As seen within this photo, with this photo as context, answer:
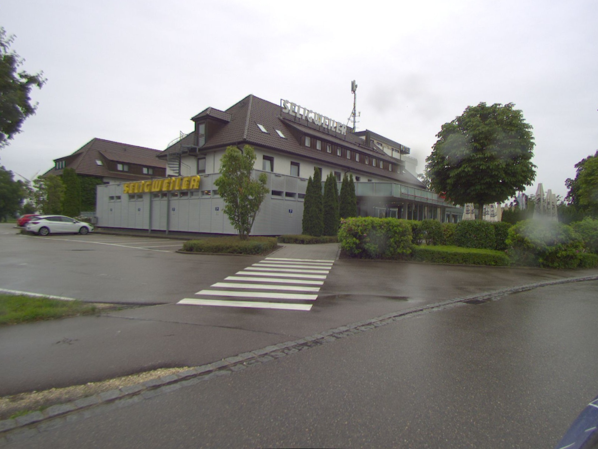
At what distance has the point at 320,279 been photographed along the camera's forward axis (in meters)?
8.93

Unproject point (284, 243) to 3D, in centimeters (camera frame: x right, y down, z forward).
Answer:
(-66, 89, 1787)

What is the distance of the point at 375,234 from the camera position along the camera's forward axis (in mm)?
13154

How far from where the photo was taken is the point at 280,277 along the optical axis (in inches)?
361

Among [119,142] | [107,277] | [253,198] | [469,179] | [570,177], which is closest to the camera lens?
[107,277]

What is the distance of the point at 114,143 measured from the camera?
5532 centimetres

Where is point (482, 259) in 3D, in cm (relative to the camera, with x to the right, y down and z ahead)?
(631, 114, 1272)

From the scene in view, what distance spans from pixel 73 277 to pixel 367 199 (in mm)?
24731

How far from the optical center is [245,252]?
13.9 metres

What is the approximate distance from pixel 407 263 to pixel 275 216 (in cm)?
1076

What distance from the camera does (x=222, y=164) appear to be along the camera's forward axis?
1554 centimetres

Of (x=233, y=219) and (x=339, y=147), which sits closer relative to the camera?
(x=233, y=219)

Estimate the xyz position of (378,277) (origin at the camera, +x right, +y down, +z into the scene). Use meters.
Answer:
(2.04, 1.31, 9.47)

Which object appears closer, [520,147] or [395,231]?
[395,231]

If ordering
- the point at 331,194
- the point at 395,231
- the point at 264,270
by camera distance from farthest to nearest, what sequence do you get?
1. the point at 331,194
2. the point at 395,231
3. the point at 264,270

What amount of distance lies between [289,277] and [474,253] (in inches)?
286

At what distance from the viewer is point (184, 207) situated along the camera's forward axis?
2479 centimetres

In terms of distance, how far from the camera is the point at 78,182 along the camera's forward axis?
3796 centimetres

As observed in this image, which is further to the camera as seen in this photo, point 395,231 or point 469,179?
point 469,179

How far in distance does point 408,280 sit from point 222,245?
739 cm

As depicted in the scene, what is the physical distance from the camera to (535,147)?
60.2 ft

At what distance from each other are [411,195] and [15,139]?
78.7ft

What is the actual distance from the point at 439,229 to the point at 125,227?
2521cm
